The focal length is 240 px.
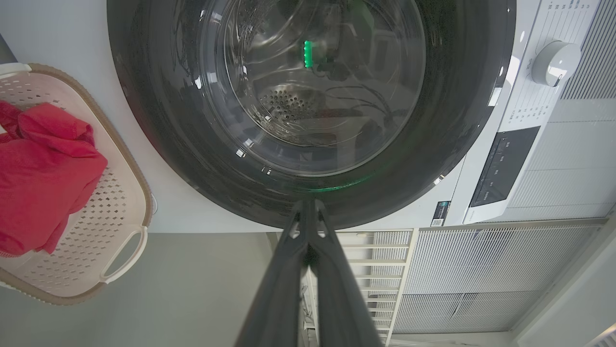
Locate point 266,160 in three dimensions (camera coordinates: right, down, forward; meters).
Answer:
(-0.078, -0.046, 0.437)

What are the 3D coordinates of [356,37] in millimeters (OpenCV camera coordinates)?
(72, -220, 343)

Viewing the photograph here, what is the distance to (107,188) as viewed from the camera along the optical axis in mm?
441

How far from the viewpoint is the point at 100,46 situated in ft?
1.160

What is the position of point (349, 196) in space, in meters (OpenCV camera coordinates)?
(0.076, 0.023, 0.434)

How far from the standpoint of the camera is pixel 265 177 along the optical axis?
0.442 meters

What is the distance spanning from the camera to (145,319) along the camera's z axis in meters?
0.623

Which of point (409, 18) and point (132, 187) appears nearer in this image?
point (409, 18)

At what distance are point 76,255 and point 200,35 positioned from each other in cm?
43.2

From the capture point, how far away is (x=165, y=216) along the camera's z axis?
48.5 cm

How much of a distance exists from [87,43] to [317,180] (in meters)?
0.443

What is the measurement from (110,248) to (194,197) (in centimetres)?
17.8

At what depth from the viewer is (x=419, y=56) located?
32.8 centimetres

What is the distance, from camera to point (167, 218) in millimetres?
486

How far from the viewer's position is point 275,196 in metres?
0.437

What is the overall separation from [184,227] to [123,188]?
136 millimetres

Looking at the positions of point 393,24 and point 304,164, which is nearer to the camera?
point 393,24

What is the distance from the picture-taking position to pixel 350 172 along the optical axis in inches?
17.33

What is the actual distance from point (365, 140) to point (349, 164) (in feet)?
0.175

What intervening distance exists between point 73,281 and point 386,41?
2.005 ft
